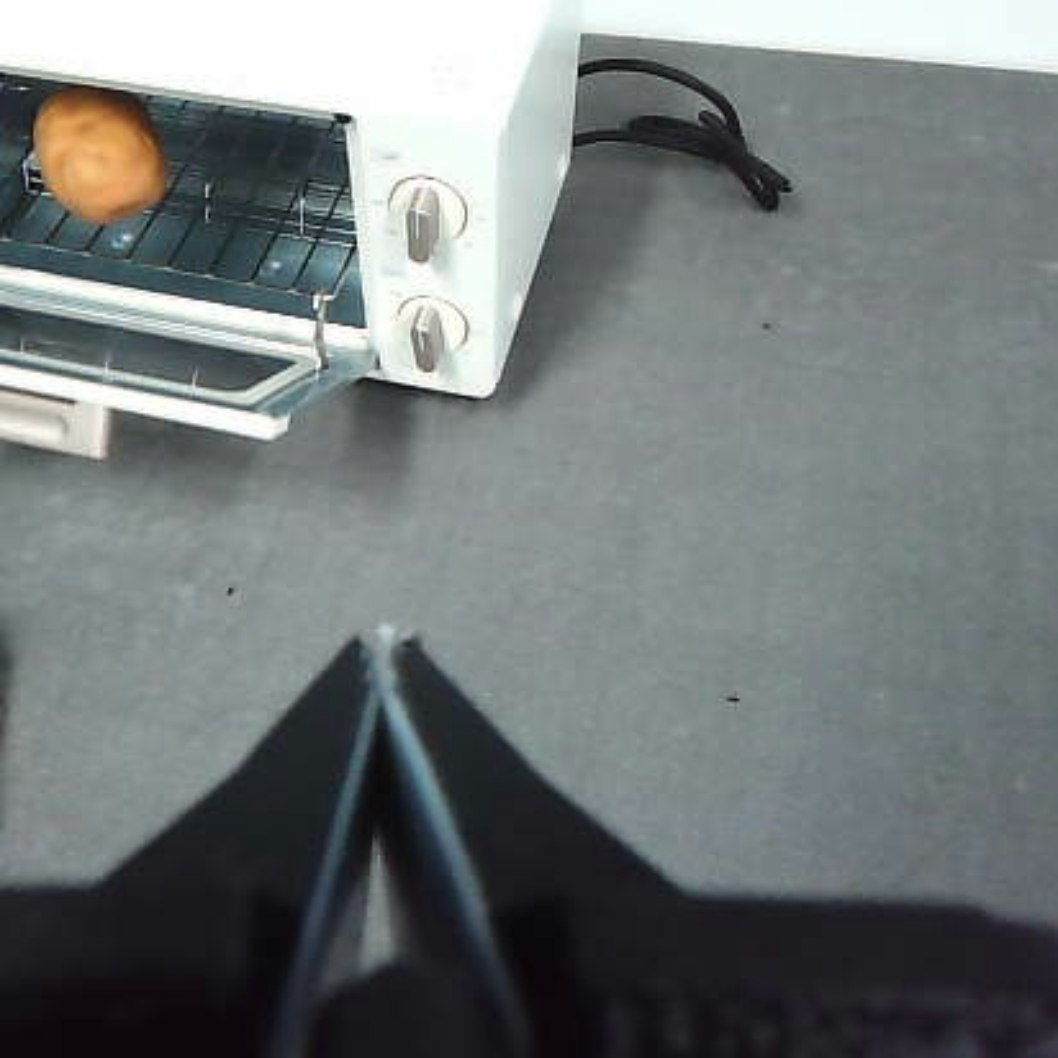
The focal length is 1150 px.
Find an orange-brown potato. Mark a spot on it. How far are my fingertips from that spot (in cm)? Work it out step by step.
Where the fingertips would meet: at (389, 664), depth ≈ 13.4 cm
Orange-brown potato: at (104, 168), depth ≈ 56.3 cm
Ahead = object depth - fingertip depth = 56.3 - 13.4 = 42.9 cm
Right of the fingertips ≈ -13.9 cm
Down from the fingertips ≈ -15.9 cm
Total distance = √(ahead² + right² + down²) = √(42.9² + (-13.9)² + (-15.9)²) = 47.8 cm
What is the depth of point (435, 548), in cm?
59.7
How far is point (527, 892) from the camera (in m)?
0.078
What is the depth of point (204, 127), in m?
0.701
